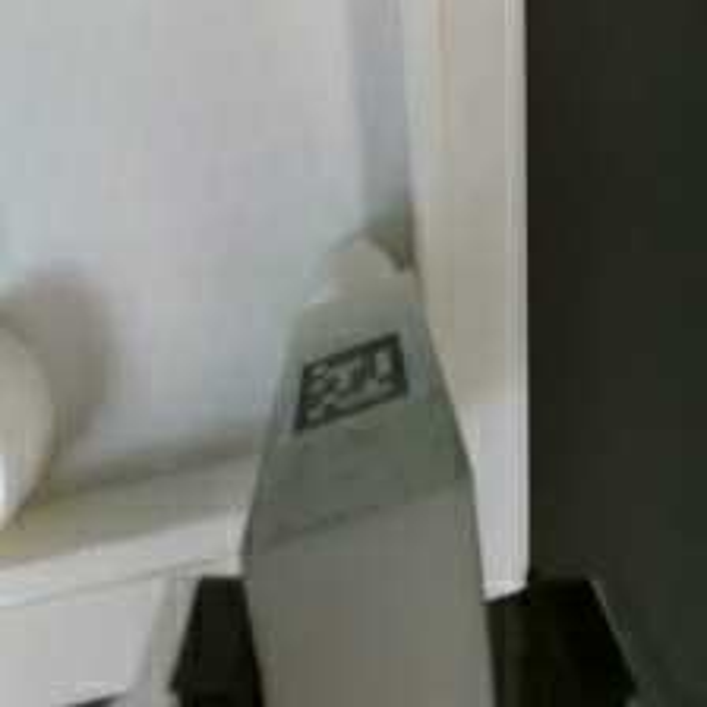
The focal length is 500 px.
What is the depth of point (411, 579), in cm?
6.6
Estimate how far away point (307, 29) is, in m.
0.147
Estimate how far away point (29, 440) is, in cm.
14.8
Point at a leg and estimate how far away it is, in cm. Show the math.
Pixel: (364, 475)
Endpoints: (249, 509), (472, 487)
Apparent span = √((472 − 249)² + (509 − 487)²) = 224 px
Physical span ≈ 3.2 cm
Depth = focal length × physical span / apparent span = 500 × 3.2 / 224 = 7.1 cm
